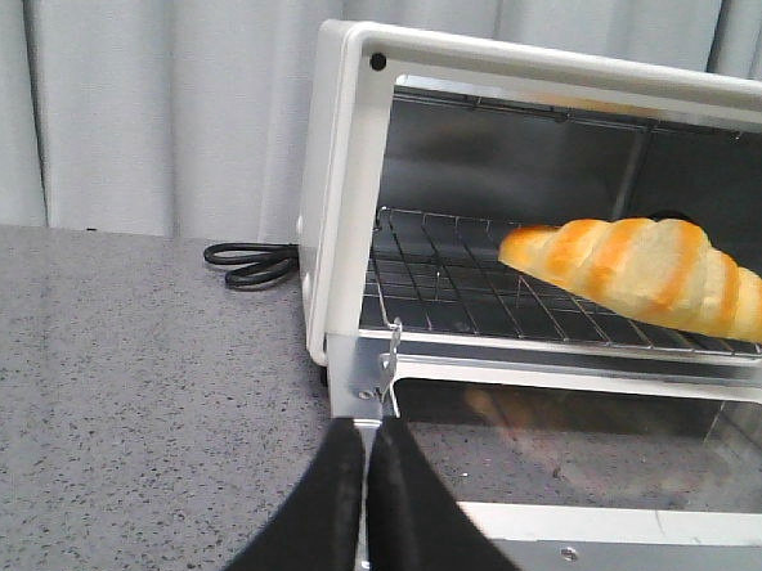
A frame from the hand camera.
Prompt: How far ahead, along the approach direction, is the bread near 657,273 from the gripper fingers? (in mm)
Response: 207 mm in the pointing direction.

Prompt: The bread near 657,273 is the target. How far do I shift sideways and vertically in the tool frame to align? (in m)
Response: Shift 0.15 m to the right and 0.04 m down.

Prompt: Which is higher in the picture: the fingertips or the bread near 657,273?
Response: In the picture, the bread near 657,273 appears higher than the fingertips.

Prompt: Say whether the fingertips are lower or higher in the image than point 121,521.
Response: The fingertips are higher in the image.

